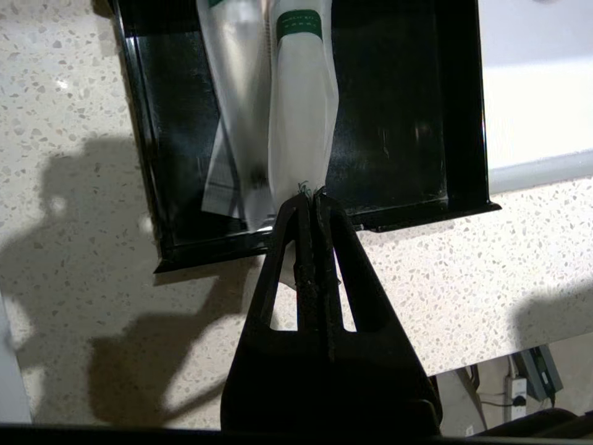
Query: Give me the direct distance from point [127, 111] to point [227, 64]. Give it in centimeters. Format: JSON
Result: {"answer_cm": 7.1}
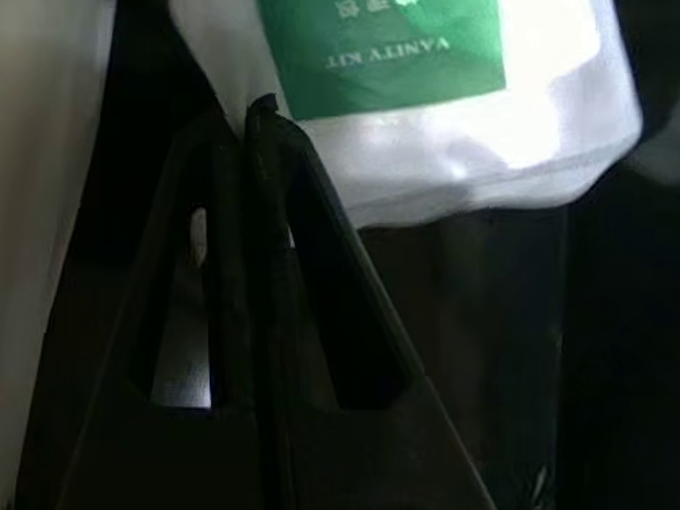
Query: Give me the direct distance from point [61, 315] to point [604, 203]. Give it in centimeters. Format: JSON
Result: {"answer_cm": 9.4}
